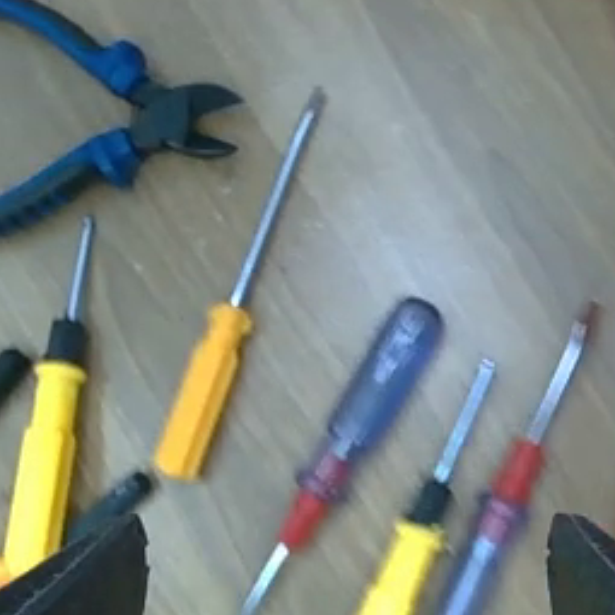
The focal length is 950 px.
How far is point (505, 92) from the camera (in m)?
0.363
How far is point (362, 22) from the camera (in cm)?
37.0
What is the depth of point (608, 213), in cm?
35.6
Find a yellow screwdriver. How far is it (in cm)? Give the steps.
Position in the image: (218, 353)
Endpoints: (171, 477), (317, 88)
Apparent size = √((317 − 171)² + (477 − 88)²) = 415 px
Actual size ≈ 16.1 cm
Depth = focal length × actual size ÷ apparent size = 950 × 16.1 ÷ 415 = 36.9 cm
